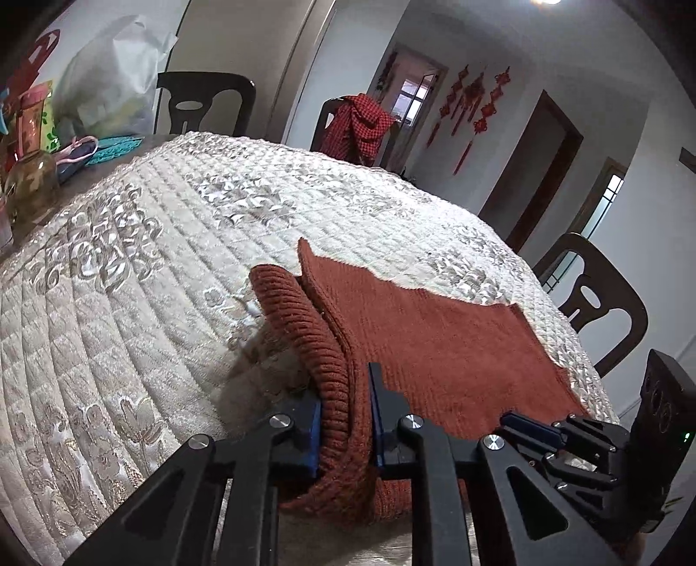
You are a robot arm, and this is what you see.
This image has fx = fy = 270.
Operator: Between point (480, 110) and point (169, 234), which is further from where the shot was taken?
Robot: point (480, 110)
Operator: Which one is farther, camera-wise: point (277, 211) or point (159, 421)?
Robot: point (277, 211)
Operator: I need to know which is nearer the camera, point (500, 307) or point (456, 232).
Robot: point (500, 307)
Operator: What's the depth of point (482, 138) in this frame? (in inches)
Robot: 81.9 inches
Operator: For the log: distance between point (480, 110) and point (456, 232)? (in inches)
Robot: 106.1 inches
